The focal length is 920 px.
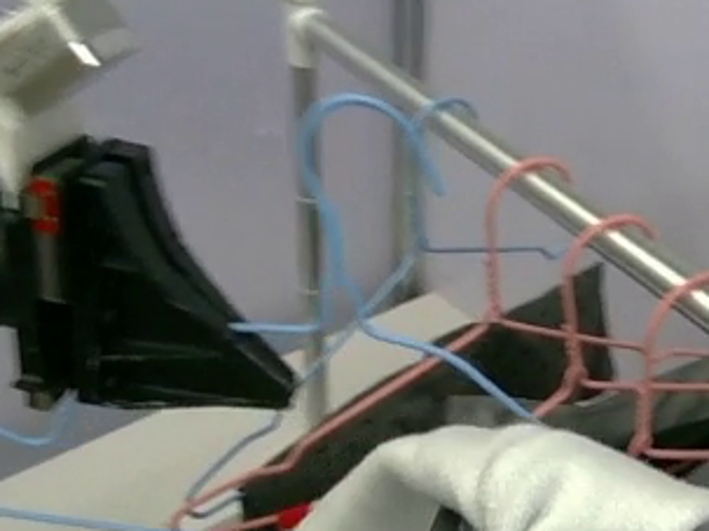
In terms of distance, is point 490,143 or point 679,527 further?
point 490,143

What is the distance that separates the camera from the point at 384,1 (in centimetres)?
107.1

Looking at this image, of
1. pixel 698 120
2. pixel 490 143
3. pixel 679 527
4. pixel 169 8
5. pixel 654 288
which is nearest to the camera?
pixel 679 527

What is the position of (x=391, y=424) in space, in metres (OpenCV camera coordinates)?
(0.026, 0.111, 0.638)

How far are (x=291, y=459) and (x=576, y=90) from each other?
51.9 centimetres

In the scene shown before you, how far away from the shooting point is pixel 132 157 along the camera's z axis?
0.391 meters

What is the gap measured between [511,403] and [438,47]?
0.604 meters

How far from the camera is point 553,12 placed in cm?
92.3

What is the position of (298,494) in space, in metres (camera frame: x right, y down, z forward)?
(-0.037, 0.150, 0.601)

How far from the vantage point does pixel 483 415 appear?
0.570 m

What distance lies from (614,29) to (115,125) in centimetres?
48.6

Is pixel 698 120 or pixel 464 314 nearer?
pixel 698 120

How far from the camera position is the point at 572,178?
38.40 inches

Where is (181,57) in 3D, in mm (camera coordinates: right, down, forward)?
(-162, -198, 965)

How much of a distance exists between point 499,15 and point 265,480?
596mm

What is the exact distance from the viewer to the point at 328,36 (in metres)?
0.663

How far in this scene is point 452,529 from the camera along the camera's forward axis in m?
0.116

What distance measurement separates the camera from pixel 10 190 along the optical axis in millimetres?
361

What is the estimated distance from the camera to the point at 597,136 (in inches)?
36.40

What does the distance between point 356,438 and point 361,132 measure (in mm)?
589

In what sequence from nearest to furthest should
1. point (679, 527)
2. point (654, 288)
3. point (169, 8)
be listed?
point (679, 527) → point (654, 288) → point (169, 8)

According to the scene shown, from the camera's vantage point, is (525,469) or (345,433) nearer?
(525,469)

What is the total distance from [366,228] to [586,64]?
400 mm
